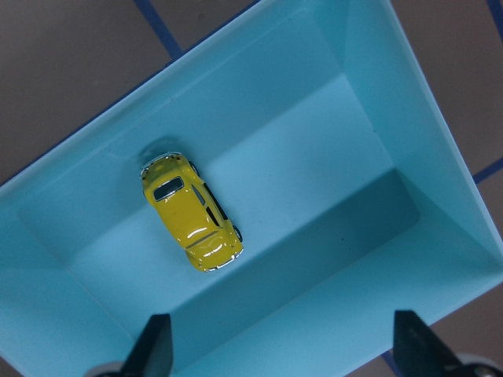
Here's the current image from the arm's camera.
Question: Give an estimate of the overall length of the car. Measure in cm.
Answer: around 10.3 cm

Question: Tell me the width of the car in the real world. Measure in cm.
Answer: I'd put it at 4.3 cm.

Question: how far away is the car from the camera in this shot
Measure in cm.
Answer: 27.4 cm or so.

